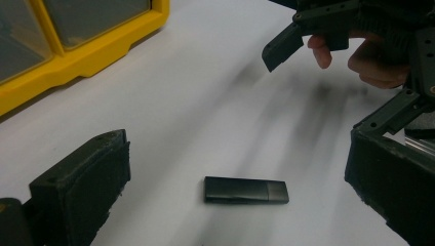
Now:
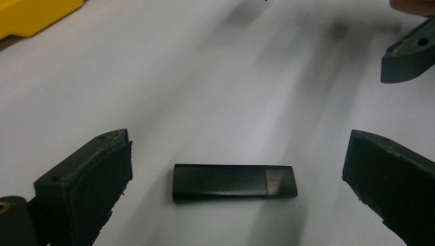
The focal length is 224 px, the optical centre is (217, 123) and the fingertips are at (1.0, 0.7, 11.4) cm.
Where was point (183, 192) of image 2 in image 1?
[211, 195]
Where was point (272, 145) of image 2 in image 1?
[276, 174]
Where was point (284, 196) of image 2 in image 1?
[280, 202]
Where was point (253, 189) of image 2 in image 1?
[259, 195]
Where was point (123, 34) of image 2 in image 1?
[160, 78]
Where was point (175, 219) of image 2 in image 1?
[205, 215]
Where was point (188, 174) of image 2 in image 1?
[214, 183]
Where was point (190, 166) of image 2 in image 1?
[216, 178]
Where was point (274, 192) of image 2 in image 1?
[273, 198]
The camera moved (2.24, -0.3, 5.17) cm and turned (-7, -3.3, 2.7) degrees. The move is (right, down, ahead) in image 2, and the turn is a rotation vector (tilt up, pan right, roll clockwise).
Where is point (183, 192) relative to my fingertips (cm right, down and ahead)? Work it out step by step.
Same point in image 1: (211, 195)
Lens distortion: small
With the camera's turn undone = (211, 195) rotated by (7, 3.3, -2.7) degrees = (227, 166)
Disparity in x = 227 - 183 = 44 px
Pixels from centre = 227 - 217 = 10 px
Depth = (focal length * move right - pixels from centre * move ahead) / disparity = (224 * 2.24 - 10 * 5.17) / 44 = (501.76 - 51.7) / 44 = 450.06 / 44 = 10.2 cm
Right of the camera = (x - centre x) * depth / focal length = (183 - 217) * 10.2 / 224 = -1.5 cm
Down from the camera = (y - centre y) * depth / focal length = (192 - 123) * 10.2 / 224 = 3.1 cm
From the fingertips = (right, down, depth) - fingertips = (-1.5, 3.1, 10.2) - (1.0, 0.7, 11.4) = (-2.5, 2.4, -1.2) cm
Would closing now pinch that exact spot? no
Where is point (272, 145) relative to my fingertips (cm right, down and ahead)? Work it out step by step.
Same point in image 1: (276, 174)
Lens distortion: too large to triangulate
Estimated depth: about 13.4 cm
Right of the camera = (x - centre x) * depth / focal length = (272 - 217) * 13.4 / 224 = 3.3 cm
Down from the camera = (y - centre y) * depth / focal length = (145 - 123) * 13.4 / 224 = 1.3 cm
From the fingertips = (right, down, depth) - fingertips = (3.3, 1.3, 13.4) - (1.0, 0.7, 11.4) = (2.3, 0.6, 2.0) cm
Would closing now pinch that exact spot? no
